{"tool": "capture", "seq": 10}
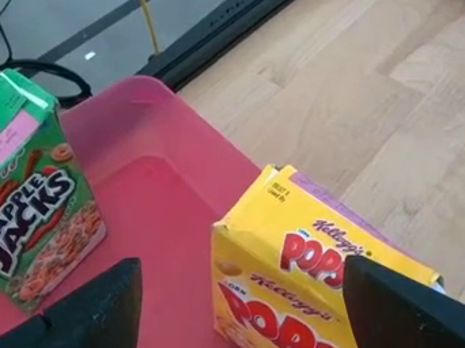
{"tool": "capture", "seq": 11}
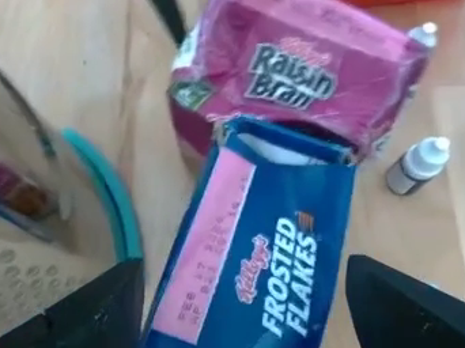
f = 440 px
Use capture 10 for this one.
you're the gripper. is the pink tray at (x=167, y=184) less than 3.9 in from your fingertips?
no
